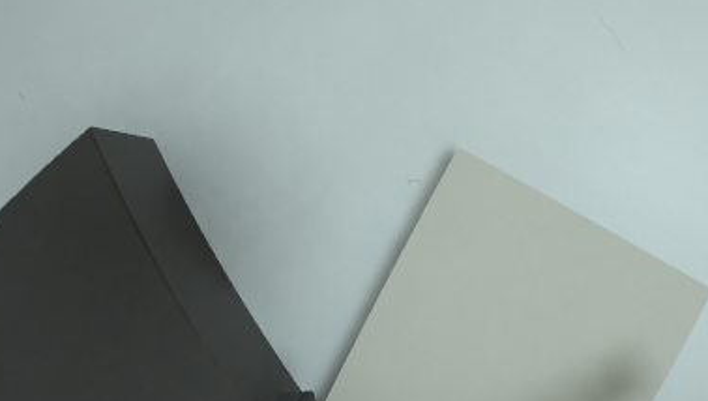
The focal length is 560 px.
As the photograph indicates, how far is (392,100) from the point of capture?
6.41 inches

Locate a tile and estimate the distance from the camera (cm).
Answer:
(514, 343), 15.2 cm

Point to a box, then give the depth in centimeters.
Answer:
[94, 362], 13.7 centimeters

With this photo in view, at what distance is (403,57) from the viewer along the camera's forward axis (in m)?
0.16

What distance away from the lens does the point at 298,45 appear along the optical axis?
0.548 ft

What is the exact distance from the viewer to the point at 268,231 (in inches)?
6.64

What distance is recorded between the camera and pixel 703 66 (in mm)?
149
